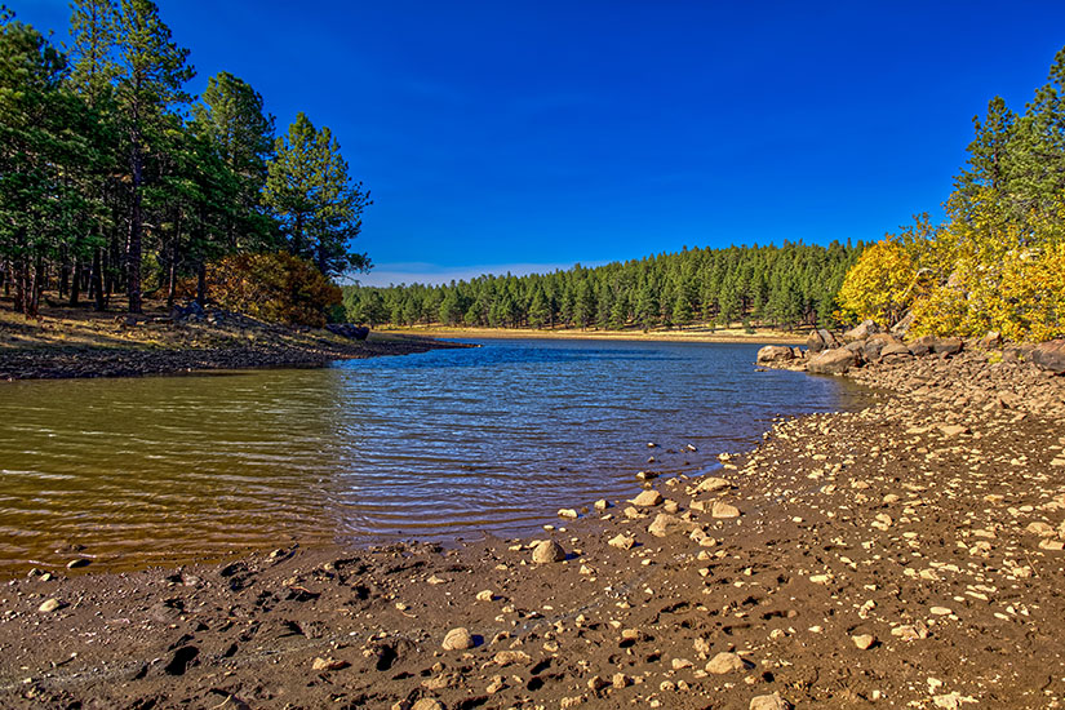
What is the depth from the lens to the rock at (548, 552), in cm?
585.0
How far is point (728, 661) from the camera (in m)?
3.53
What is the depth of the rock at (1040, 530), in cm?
565.2
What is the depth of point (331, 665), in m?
3.72
